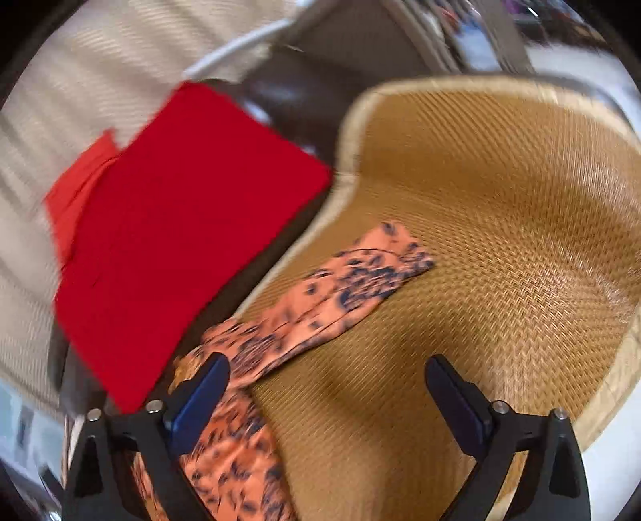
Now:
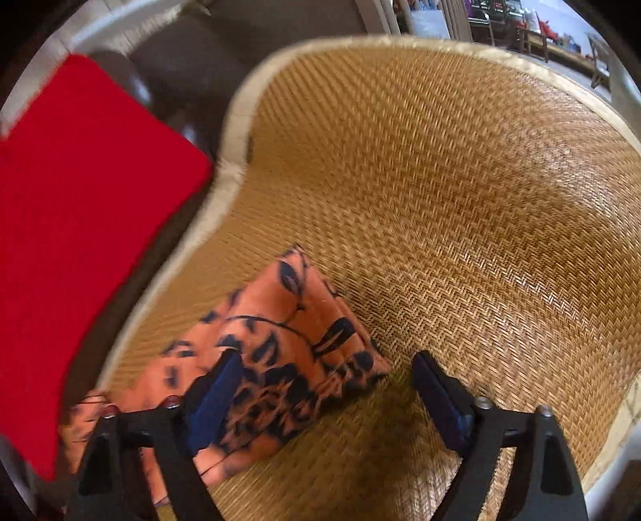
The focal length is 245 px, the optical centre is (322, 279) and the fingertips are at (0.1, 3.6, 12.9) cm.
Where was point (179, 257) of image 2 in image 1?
[309, 234]
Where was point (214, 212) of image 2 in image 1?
[335, 205]
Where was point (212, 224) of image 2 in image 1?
[334, 213]
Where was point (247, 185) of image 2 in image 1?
[360, 188]
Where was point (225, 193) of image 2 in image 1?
[342, 193]
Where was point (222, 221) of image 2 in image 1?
[342, 210]
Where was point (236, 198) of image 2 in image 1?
[351, 196]
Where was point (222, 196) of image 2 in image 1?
[340, 194]
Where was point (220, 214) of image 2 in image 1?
[340, 206]
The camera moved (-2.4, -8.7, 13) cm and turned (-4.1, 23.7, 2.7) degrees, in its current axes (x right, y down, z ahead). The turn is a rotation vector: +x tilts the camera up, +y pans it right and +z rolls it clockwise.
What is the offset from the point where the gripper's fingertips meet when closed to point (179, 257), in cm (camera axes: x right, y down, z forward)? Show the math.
Same point in image 1: (309, 234)
Lens distortion: large, but it mostly cancels out here
Corrected for the turn = (309, 234) rotated by (4.1, -23.7, -2.7) degrees = (194, 212)
Disparity in y = 212 - 257 = -45 px
Pixels from centre = 212 - 279 = -67 px
Depth = (focal length × move down - pixels from centre × move ahead) / disparity = (245 × (-8.7) - (-67) × 13) / (-45) = (-2131.5 - (-871)) / (-45) = -1260.5 / (-45) = 28.0 cm
Right of the camera ≈ -18.7 cm
Down from the camera ≈ -2.9 cm
Offset = (right, down, depth) - fingertips = (-18.7, -2.9, 28.0) - (0.1, 3.6, 12.9) = (-18.8, -6.5, 15.1) cm
If I closed now, would that point be between the fingertips? no
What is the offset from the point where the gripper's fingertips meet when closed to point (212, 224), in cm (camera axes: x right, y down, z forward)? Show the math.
Same point in image 1: (334, 213)
Lens distortion: small
Corrected for the turn = (334, 213) rotated by (4.1, -23.7, -2.7) degrees = (223, 190)
Disparity in y = 190 - 224 = -34 px
Pixels from centre = 190 - 279 = -89 px
Depth = (focal length × move down - pixels from centre × move ahead) / disparity = (245 × (-8.7) - (-89) × 13) / (-34) = (-2131.5 - (-1157)) / (-34) = -974.5 / (-34) = 28.7 cm
Right of the camera ≈ -14.2 cm
Down from the camera ≈ -7.0 cm
Offset = (right, down, depth) - fingertips = (-14.2, -7.0, 28.7) - (0.1, 3.6, 12.9) = (-14.3, -10.6, 15.8) cm
If I closed now, would that point be between the fingertips? no
